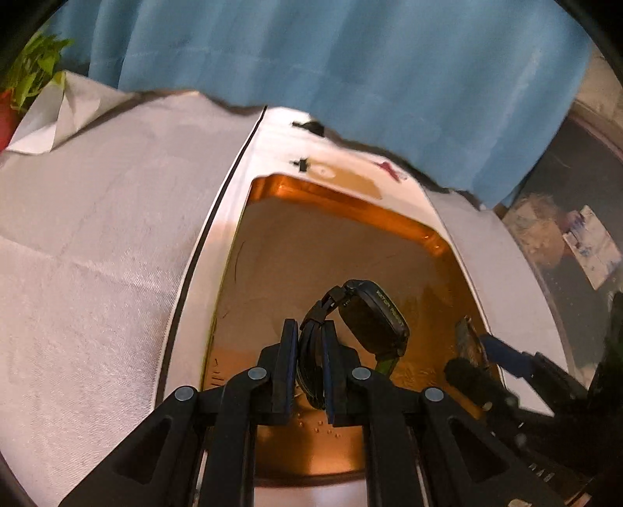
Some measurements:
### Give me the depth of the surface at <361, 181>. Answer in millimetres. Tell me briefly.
The surface at <361, 181> is at a depth of 327 millimeters.

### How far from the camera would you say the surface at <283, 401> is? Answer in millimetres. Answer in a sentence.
In camera coordinates, the surface at <283, 401> has a depth of 68 millimeters.

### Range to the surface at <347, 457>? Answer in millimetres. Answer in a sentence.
The camera sees the surface at <347, 457> at a depth of 109 millimeters.

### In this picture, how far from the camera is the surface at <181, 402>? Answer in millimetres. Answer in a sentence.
The camera is separated from the surface at <181, 402> by 60 millimeters.

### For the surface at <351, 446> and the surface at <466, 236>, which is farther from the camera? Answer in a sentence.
Between the surface at <351, 446> and the surface at <466, 236>, the one lying at greater depth is the surface at <466, 236>.

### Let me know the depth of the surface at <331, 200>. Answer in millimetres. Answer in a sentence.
In camera coordinates, the surface at <331, 200> has a depth of 255 millimeters.

